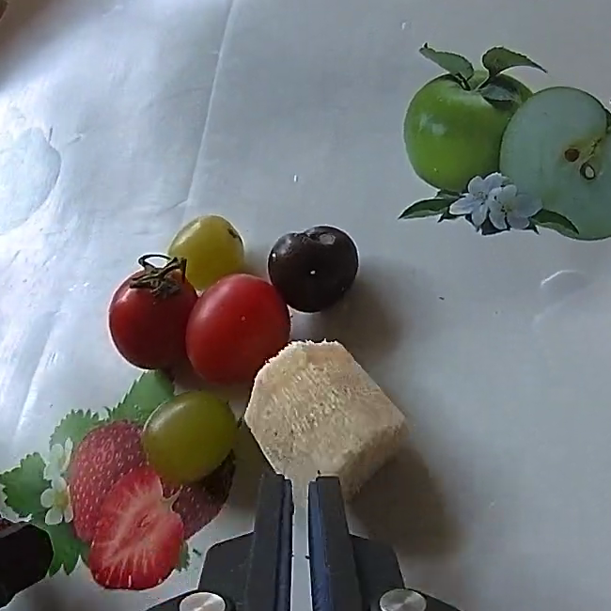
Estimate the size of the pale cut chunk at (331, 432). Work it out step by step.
Physical size ≈ 3.9 cm
Edges: (269, 362), (370, 477)
Apparent size = √((370 − 269)² + (477 − 362)²) = 153 px
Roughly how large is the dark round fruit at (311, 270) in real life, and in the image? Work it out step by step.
Physical size ≈ 2.6 cm
Edges: (270, 280), (357, 259)
Apparent size = √((357 − 270)² + (280 − 259)²) = 89 px
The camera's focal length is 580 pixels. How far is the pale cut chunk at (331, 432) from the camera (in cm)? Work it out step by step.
Depth = focal length × physical size / apparent size = 580 × 3.9 / 153 = 14.8 cm
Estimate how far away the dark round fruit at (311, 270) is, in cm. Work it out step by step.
Depth = focal length × physical size / apparent size = 580 × 2.6 / 89 = 16.9 cm
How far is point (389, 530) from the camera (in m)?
0.14
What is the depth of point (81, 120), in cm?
25.5
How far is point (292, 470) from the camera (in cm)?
14.1
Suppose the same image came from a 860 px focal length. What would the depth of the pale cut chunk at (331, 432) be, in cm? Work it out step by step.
Depth = focal length × physical size / apparent size = 860 × 3.9 / 153 = 21.9 cm
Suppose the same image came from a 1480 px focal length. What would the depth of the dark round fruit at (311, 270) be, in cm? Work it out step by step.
Depth = focal length × physical size / apparent size = 1480 × 2.6 / 89 = 43.2 cm
